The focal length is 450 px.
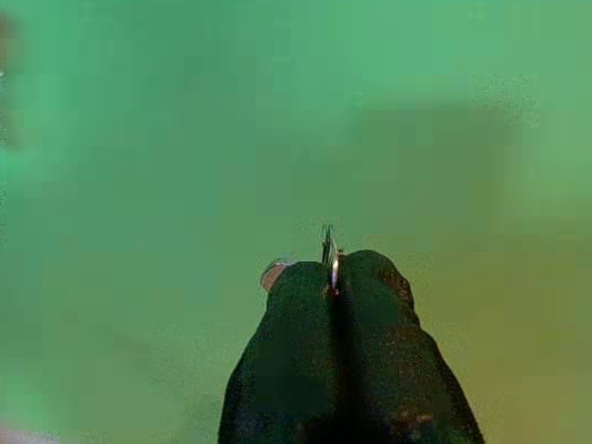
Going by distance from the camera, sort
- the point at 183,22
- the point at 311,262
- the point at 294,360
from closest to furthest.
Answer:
the point at 294,360 < the point at 311,262 < the point at 183,22

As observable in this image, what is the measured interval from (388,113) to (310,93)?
0.020m

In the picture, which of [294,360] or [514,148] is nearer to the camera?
[294,360]

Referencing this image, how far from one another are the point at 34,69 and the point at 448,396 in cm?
14.2

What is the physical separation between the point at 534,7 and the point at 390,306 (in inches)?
2.82

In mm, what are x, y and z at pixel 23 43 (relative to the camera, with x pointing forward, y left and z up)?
(132, 80, 52)

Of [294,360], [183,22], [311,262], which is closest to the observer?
[294,360]

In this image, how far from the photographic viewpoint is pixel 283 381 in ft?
0.197

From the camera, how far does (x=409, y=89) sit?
109 millimetres

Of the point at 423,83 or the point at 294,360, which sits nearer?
the point at 294,360

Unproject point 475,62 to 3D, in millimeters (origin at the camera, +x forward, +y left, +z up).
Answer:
(103, -41, 36)

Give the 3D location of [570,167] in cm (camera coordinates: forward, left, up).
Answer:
(10.7, -6.5, 1.3)

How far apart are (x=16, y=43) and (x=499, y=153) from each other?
13.9 centimetres

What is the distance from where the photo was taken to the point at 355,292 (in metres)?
0.078

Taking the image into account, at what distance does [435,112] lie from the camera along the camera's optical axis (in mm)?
110

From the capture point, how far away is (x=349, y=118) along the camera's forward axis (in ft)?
0.381

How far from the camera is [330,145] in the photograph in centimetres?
12.1

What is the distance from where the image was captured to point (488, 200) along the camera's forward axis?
115mm

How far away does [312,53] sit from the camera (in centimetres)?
11.2

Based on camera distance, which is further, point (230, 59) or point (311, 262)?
point (230, 59)

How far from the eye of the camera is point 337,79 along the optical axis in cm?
11.3

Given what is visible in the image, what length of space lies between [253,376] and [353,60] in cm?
8.0
